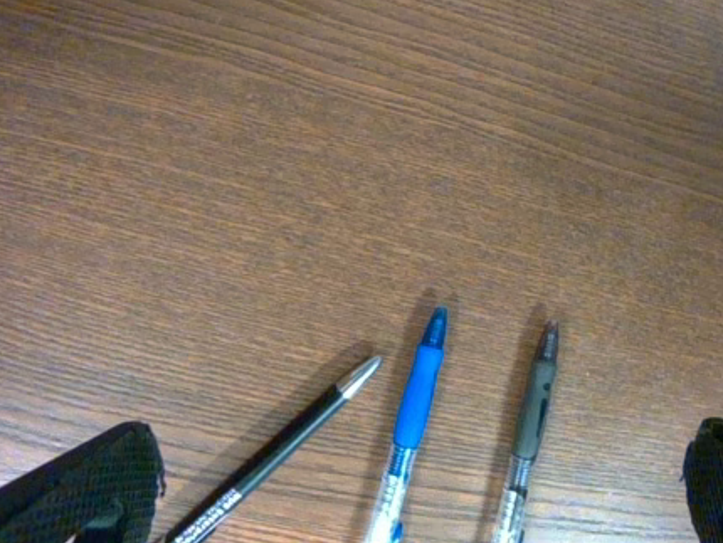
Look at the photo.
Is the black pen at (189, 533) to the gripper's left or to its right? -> left
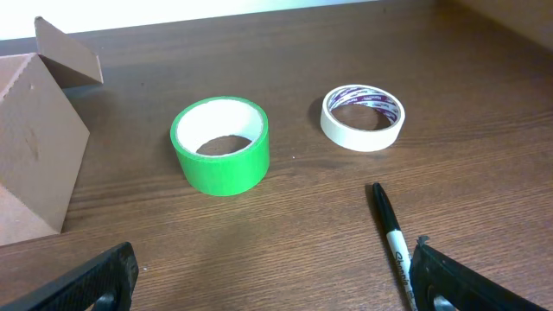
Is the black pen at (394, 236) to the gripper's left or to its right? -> right
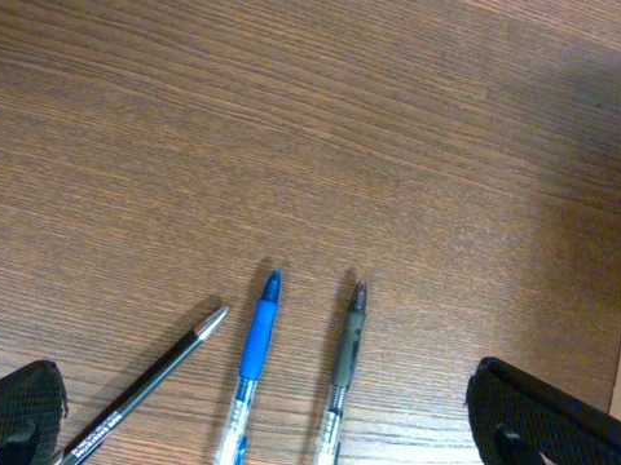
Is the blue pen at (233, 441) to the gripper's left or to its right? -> left
